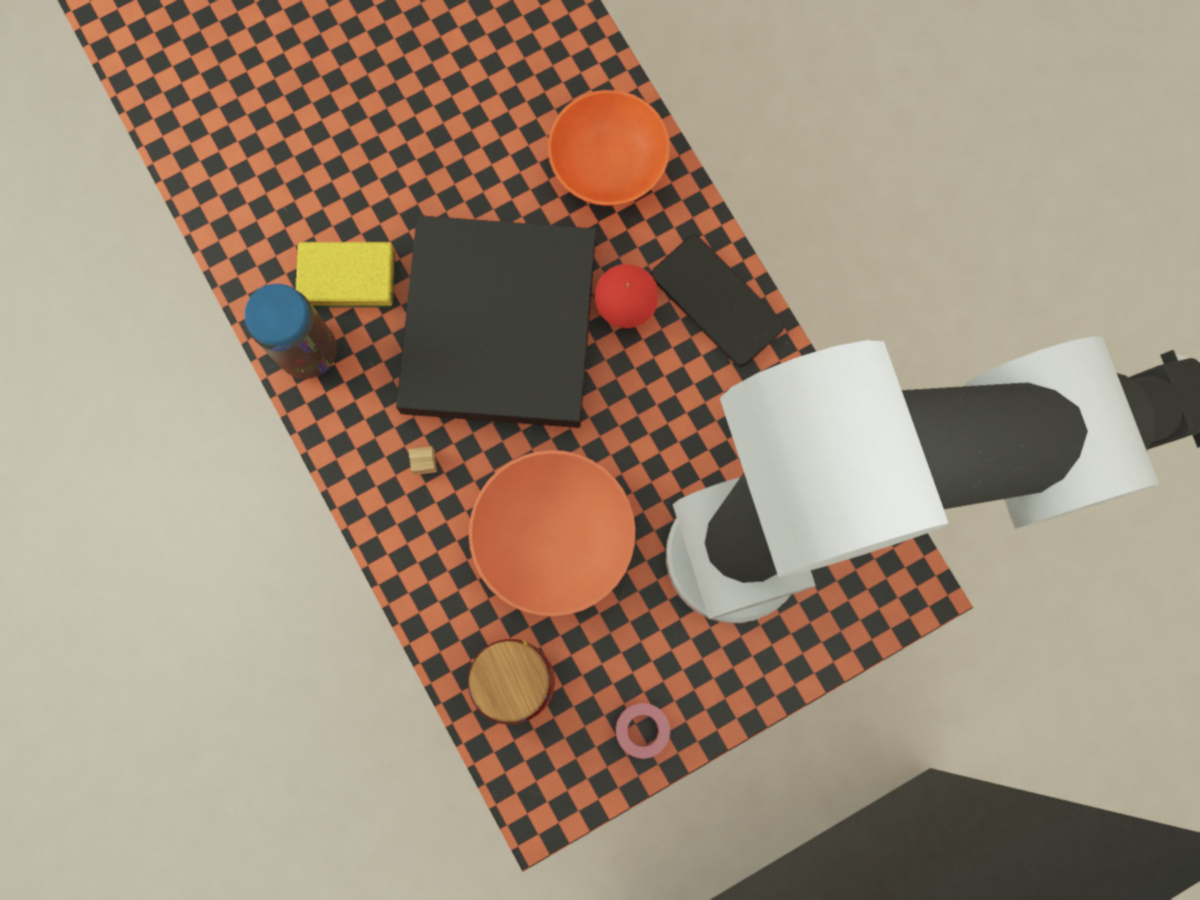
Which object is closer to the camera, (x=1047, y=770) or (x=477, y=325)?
(x=477, y=325)

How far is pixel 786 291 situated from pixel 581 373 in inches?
35.46

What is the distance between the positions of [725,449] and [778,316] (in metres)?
0.157

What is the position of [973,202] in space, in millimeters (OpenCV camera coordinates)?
(634, -420, 2224)

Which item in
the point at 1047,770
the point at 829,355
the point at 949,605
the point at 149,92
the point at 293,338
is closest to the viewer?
the point at 829,355

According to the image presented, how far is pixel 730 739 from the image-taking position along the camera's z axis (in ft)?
4.422

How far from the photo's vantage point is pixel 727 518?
103.7 cm

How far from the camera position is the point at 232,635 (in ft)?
6.862

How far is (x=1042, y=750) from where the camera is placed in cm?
206.2

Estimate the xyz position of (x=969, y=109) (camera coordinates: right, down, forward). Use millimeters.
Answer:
(635, -586, 2254)

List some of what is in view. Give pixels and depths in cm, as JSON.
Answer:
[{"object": "phone", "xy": [717, 300], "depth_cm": 142.3}, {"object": "cube", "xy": [422, 460], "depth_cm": 137.5}]

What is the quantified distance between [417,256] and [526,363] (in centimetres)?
16.6

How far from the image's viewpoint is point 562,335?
54.57 inches

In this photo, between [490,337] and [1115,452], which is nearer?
[1115,452]

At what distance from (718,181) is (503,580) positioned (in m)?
1.100

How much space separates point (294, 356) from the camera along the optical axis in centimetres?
131.9

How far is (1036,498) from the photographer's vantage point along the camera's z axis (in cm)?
95.5

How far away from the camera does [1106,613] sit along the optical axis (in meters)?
2.101
